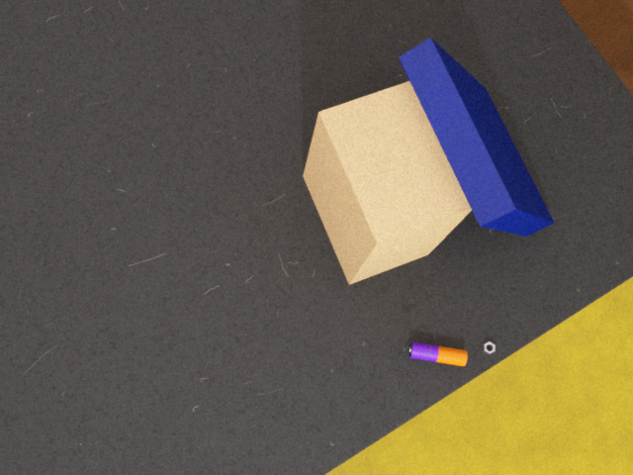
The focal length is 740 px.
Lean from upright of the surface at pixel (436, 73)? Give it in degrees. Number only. 56
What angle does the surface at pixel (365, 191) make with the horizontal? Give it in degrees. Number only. 0
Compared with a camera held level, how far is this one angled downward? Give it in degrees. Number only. 73
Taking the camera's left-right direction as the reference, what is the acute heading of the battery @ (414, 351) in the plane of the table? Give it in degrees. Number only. 8
